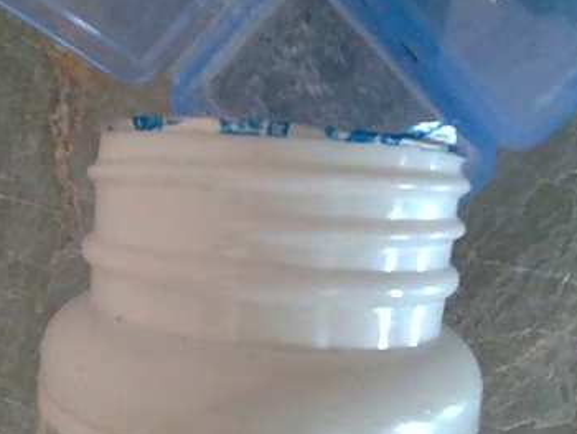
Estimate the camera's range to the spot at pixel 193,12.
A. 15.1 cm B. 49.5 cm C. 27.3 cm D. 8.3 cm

D

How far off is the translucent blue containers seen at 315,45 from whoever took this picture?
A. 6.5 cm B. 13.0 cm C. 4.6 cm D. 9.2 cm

D

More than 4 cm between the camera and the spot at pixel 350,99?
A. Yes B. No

A

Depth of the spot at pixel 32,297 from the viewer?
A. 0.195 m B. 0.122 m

B

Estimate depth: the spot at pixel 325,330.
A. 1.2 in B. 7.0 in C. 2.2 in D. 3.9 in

C

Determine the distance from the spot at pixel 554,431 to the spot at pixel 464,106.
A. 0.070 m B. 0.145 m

A

